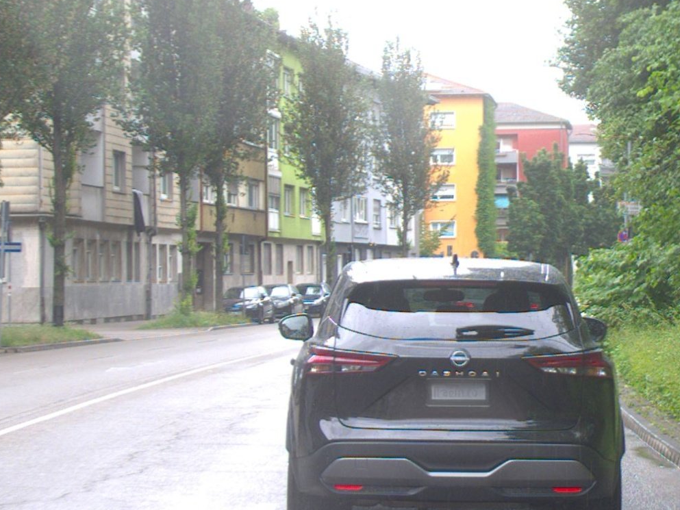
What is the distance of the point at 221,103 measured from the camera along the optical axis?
74.7 meters

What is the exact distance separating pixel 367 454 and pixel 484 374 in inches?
27.9

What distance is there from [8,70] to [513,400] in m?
40.0

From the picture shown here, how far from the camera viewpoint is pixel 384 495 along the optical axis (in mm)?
11656

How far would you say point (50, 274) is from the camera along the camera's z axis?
235ft

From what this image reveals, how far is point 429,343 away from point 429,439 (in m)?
0.48

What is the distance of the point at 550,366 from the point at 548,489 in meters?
0.61

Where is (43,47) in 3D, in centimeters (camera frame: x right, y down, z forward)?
(-652, -454, 5173)

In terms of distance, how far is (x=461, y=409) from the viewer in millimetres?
11651

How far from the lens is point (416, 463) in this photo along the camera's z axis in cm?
1161

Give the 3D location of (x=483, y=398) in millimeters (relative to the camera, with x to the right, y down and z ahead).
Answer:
(712, 705, 11633)

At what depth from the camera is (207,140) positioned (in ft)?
242

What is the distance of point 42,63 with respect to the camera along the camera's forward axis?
1991 inches

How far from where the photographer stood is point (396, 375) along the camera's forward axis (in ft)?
38.3

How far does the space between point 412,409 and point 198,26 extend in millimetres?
63223

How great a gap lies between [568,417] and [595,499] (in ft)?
1.41

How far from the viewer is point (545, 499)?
11.6 meters

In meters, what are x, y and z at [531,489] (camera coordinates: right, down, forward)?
(0.95, 1.16, 11.64)
